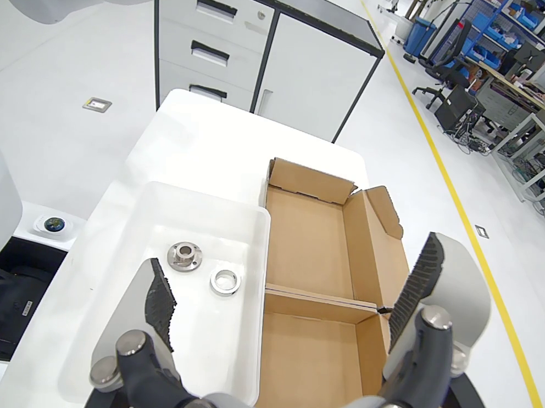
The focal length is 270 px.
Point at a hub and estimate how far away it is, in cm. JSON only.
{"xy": [185, 257], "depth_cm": 43.2}
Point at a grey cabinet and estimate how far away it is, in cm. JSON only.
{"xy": [267, 34], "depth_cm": 87.2}
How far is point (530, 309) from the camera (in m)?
1.888
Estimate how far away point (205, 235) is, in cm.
49.1
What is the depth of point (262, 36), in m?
0.878
